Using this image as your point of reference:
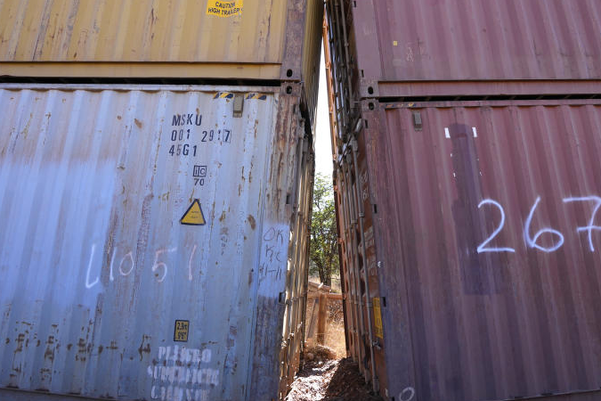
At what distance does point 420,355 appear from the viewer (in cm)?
324

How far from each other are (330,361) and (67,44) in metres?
5.52

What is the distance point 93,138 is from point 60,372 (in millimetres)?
2110

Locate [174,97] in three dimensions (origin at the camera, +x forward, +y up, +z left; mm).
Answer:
(3836, 1016, 1237)

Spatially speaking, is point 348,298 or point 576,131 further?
point 348,298

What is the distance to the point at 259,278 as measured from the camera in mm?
3281

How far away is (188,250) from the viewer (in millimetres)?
3411

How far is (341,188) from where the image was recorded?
5.67 meters

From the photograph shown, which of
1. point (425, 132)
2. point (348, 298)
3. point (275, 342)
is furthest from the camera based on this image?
point (348, 298)

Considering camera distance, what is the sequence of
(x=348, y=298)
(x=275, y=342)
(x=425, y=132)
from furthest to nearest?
1. (x=348, y=298)
2. (x=425, y=132)
3. (x=275, y=342)

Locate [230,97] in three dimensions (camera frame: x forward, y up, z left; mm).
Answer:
(3767, 1003, 683)

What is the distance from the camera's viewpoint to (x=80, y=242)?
3.54m

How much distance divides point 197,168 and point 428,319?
2.49 m

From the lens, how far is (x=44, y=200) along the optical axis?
368cm

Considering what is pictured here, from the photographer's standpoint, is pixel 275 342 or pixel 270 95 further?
pixel 270 95

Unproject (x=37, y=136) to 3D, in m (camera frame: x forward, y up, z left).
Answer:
(3.85, 0.62, 2.57)

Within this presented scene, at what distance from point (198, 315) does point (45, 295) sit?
4.63 ft

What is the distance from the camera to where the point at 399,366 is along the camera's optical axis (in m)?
3.18

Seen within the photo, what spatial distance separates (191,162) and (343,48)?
2840 mm

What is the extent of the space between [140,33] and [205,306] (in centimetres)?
289

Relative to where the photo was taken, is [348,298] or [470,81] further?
[348,298]

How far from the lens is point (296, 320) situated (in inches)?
180

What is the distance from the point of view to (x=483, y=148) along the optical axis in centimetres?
368
